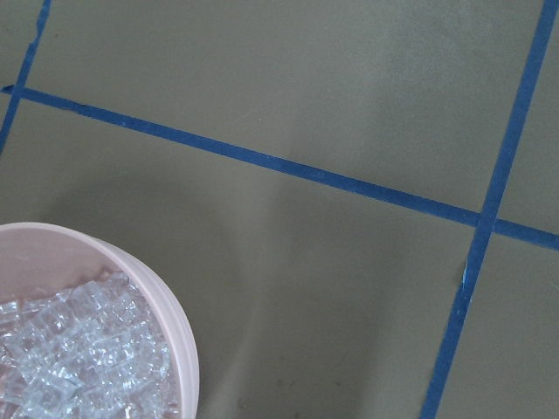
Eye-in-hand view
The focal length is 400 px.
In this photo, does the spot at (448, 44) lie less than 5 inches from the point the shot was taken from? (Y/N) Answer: N.
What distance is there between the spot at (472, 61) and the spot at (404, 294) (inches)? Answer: roughly 6.8 inches
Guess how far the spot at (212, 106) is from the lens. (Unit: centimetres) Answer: 32.4 centimetres from the camera.
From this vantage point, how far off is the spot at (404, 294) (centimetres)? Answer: Roughly 28.3 centimetres.
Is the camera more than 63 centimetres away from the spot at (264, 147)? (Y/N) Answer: N.
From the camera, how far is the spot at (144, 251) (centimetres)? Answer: It's roughly 32.4 centimetres from the lens.
